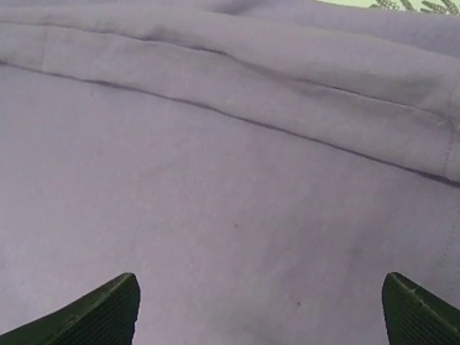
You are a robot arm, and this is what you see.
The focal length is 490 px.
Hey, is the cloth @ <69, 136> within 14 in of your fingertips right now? Yes.
